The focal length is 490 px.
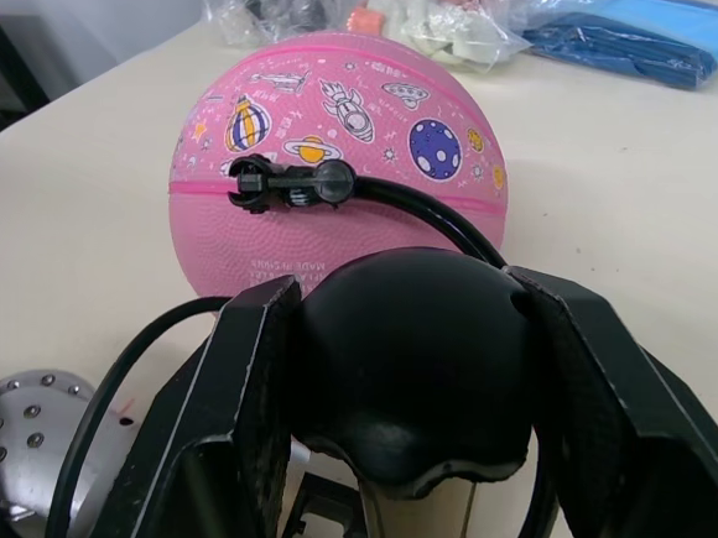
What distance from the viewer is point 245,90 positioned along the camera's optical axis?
19.4cm

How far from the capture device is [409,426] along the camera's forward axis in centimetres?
6.7

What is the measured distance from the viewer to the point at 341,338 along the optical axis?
7.6 centimetres

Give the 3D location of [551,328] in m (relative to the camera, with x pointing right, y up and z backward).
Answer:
(0.030, -0.009, -0.077)

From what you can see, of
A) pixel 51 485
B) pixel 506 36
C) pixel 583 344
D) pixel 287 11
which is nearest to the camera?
pixel 583 344

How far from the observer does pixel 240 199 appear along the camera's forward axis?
0.165m

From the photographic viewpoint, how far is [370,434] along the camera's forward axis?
6.8cm

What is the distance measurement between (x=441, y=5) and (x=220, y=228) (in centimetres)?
46.2

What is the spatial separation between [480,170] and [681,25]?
1.262ft

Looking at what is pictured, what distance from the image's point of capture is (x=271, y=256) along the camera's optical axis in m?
0.189

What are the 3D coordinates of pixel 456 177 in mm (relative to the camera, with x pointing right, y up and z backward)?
(40, 38, -200)

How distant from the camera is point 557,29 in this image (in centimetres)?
49.7

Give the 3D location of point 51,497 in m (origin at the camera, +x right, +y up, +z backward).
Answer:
(-0.116, -0.086, -0.180)

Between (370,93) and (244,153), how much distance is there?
0.055 m

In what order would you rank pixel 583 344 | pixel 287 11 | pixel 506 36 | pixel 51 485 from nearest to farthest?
1. pixel 583 344
2. pixel 51 485
3. pixel 506 36
4. pixel 287 11

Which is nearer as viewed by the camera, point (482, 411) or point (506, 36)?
point (482, 411)

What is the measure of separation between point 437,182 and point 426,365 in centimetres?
13.4

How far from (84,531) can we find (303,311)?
160 mm

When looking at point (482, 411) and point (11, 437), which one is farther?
point (11, 437)

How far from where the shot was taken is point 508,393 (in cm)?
7.1

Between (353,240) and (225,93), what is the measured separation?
0.281ft

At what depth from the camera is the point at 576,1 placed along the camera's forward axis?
0.488m
